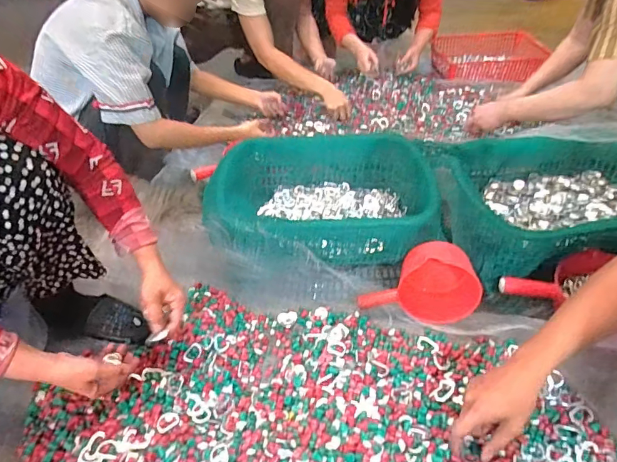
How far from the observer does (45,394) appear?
78.7 cm

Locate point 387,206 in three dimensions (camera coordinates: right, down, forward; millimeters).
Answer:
(196, -59, 1103)

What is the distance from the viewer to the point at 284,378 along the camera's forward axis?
2.584ft

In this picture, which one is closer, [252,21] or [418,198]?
[418,198]

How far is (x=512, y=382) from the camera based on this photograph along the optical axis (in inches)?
24.35

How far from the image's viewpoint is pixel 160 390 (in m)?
0.75

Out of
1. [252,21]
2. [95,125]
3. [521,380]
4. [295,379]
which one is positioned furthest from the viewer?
[252,21]

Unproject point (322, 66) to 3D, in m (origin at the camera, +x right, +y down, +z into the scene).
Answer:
(0.054, -0.618, 1.677)

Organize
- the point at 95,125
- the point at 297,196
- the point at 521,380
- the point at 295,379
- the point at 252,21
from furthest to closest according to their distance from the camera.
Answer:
the point at 252,21 → the point at 95,125 → the point at 297,196 → the point at 295,379 → the point at 521,380

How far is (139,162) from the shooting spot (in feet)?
4.40

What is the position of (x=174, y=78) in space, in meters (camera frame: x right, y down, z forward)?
(-0.410, -0.466, 1.368)

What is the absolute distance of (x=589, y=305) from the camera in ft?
2.10

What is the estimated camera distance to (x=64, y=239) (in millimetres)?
736

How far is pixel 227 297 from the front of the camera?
936 mm

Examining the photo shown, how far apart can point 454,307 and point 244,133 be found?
771 mm

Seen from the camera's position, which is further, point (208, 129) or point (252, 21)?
point (252, 21)

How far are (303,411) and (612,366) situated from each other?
0.51 meters

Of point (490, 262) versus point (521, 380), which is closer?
point (521, 380)

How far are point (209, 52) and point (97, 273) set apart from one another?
1295 millimetres

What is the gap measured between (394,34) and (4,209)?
5.345 ft

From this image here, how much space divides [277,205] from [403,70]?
0.86m

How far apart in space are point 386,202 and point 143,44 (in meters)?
0.73

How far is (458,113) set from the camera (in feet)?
5.03
